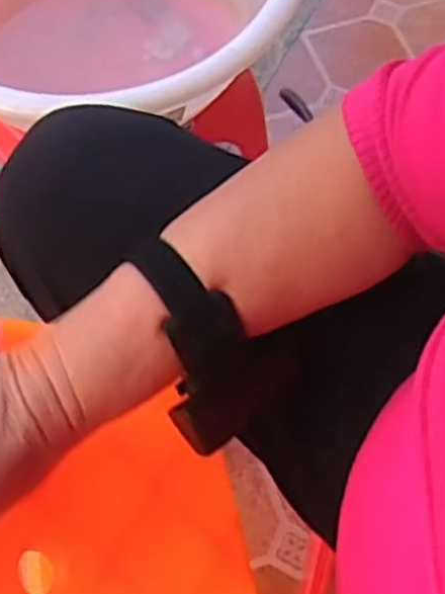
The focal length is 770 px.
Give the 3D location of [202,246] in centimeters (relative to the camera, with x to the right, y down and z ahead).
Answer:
(-1.0, -2.5, 38.1)

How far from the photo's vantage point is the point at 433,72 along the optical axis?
1.148 feet

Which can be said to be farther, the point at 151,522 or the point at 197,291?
the point at 151,522

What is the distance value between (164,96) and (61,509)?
324 mm

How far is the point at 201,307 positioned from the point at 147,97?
267 mm

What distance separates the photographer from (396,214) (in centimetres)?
38.1

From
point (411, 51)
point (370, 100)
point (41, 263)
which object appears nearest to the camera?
point (370, 100)

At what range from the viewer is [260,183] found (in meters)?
0.384

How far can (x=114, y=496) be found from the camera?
0.433 m

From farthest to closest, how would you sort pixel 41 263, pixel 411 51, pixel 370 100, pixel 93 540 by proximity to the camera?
pixel 411 51 > pixel 41 263 > pixel 93 540 > pixel 370 100

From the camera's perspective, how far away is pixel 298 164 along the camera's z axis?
1.239 ft

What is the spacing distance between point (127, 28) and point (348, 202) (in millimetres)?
480

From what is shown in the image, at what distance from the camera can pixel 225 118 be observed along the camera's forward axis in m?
0.822

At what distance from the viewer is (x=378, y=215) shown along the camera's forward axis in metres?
0.378

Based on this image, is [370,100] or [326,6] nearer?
[370,100]

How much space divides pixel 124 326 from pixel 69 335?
2.9 cm

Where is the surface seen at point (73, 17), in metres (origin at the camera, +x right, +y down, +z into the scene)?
(-0.150, -0.281, 0.758)

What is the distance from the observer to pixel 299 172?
14.74 inches

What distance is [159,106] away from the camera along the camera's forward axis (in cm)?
59.3

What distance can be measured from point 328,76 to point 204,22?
0.432 metres

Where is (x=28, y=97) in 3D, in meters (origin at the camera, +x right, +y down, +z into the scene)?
(-0.152, -0.156, 0.592)

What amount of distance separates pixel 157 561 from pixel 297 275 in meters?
0.181

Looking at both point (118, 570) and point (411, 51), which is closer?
point (118, 570)
